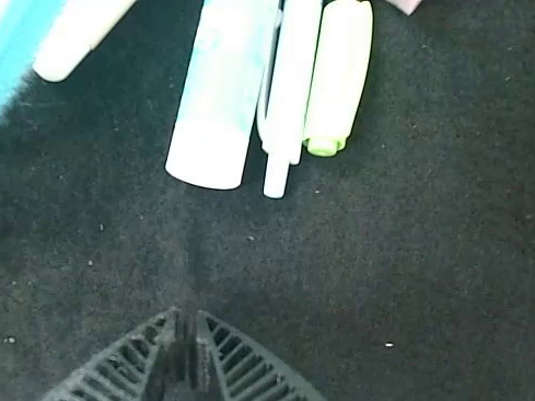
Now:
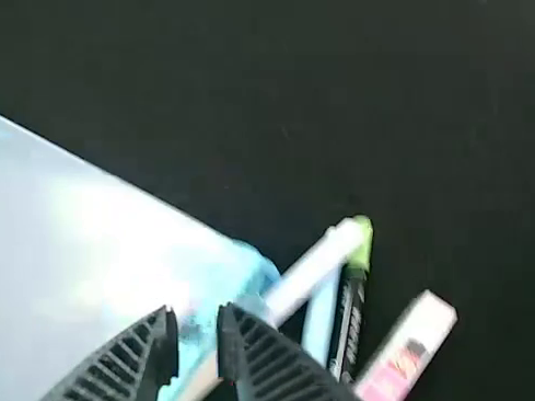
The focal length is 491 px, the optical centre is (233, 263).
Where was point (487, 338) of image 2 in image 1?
out of view
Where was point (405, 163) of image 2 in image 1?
out of view
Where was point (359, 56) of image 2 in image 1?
out of view
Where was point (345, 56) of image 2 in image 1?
out of view
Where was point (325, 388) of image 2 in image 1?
on the gripper
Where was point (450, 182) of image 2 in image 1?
out of view
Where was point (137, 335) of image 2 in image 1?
on the gripper
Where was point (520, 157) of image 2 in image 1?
out of view
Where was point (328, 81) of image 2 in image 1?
out of view
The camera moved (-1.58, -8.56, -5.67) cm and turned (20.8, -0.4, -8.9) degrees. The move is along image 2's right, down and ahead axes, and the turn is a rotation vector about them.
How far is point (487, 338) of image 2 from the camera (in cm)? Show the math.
Same point in image 1: out of view, so can't triangulate
Depth ≈ 23.6 cm
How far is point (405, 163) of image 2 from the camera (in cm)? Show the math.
Same point in image 1: out of view, so can't triangulate
Depth ≈ 28.0 cm
